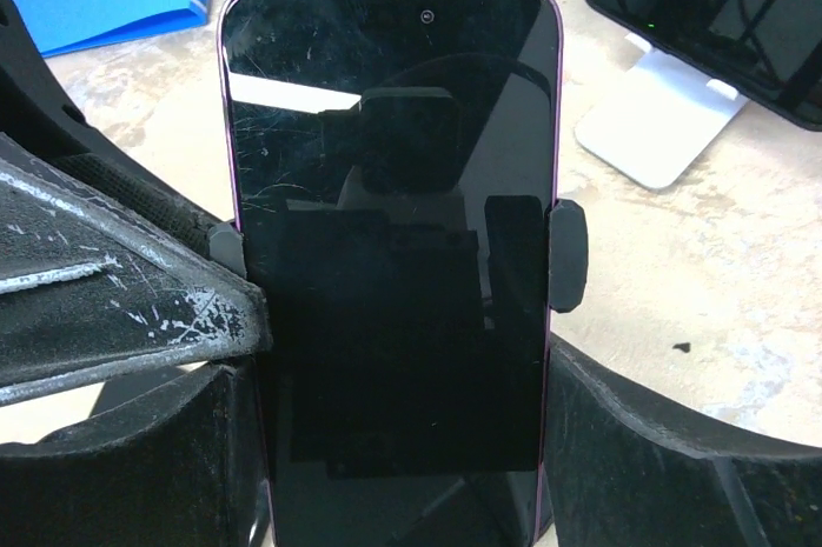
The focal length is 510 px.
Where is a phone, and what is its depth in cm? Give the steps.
Location: (391, 93)
Edge pixels: (250, 278), (547, 278)
Size in the image = 547 - 250 = 297 px
Actual size ~ 6.6 cm
Depth = focal length * actual size / size in the image = 510 * 6.6 / 297 = 11.3 cm
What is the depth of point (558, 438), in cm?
11.8
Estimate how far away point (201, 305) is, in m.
0.106
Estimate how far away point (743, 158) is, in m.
0.292
